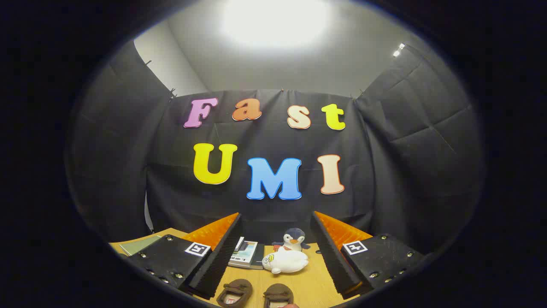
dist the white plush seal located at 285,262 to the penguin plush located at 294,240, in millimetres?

roughly 138 mm

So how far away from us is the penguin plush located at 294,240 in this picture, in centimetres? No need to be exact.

roughly 53 cm

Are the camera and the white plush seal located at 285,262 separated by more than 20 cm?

yes

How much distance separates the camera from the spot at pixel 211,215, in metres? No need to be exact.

roughly 0.81 m

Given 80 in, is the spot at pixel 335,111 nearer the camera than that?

yes

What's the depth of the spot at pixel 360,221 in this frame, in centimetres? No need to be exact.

roughly 74 cm

